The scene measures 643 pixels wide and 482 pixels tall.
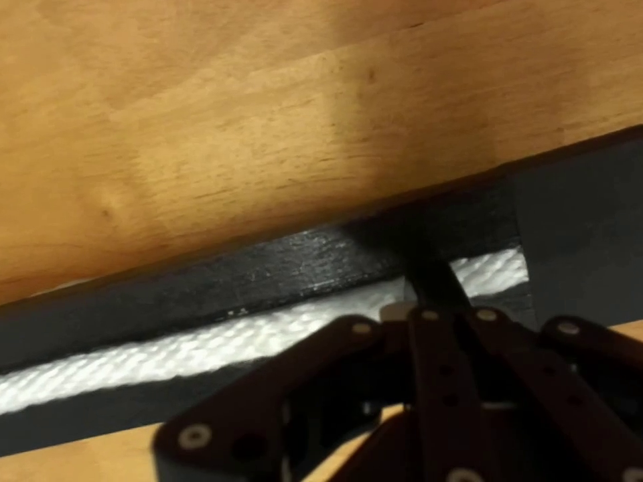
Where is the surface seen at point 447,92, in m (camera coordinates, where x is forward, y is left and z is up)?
(0.207, -0.053, 0.063)

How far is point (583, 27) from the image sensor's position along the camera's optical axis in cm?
19.2

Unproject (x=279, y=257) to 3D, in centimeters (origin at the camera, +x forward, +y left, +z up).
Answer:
(18.3, 1.5, -0.6)

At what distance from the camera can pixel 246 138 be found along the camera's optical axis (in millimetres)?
224

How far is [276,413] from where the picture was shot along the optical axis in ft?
0.301

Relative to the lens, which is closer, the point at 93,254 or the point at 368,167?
the point at 368,167

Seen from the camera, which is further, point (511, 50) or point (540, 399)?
point (511, 50)

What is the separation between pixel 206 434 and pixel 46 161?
20.1cm

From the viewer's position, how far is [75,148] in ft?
0.770

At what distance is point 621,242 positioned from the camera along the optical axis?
0.168 metres

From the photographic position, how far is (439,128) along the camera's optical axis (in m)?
0.213

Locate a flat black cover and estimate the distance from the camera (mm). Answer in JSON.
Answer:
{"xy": [599, 228], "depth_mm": 167}

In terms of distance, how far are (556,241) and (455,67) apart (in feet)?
0.276

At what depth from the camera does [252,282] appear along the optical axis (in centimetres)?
18.9

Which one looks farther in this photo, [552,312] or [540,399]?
[552,312]

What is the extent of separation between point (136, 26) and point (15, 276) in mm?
147

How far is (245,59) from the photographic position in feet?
0.692

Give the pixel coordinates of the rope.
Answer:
(159, 365)

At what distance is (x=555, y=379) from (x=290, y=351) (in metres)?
0.055
